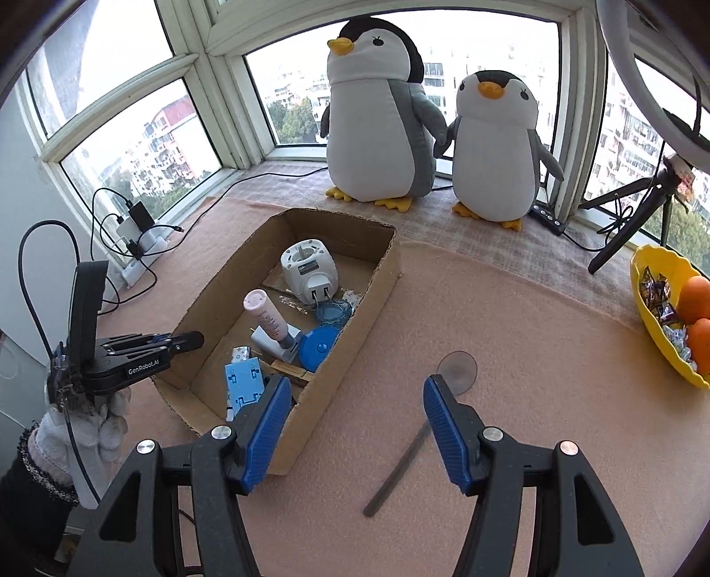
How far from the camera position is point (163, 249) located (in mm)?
474

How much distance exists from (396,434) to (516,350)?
0.460 ft

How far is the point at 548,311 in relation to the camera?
248mm

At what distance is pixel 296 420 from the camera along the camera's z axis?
0.604 feet

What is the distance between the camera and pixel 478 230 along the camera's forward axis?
1.108 ft

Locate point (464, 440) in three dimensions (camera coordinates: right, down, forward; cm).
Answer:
(3.3, 4.0, 7.2)

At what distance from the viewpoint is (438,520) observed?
6.45 inches

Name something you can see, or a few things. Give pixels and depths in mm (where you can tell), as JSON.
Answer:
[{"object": "box", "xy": [355, 329], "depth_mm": 231}, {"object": "clear disc", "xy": [457, 366]}, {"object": "grey flat stick", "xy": [400, 466], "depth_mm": 196}, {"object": "tripod", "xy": [630, 222]}]

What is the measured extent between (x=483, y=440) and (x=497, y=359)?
0.619ft

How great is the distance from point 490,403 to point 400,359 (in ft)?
0.308

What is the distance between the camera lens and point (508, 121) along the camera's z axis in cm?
22.1

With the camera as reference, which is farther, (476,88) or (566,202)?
(566,202)

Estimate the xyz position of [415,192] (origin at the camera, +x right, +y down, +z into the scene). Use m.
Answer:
(0.087, -0.171, 0.373)

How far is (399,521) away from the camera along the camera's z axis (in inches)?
6.68

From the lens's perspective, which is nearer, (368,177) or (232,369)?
(232,369)

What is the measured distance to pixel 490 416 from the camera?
20.5cm

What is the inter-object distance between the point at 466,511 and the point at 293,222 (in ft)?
1.218

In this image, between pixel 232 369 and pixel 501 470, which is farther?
pixel 232 369
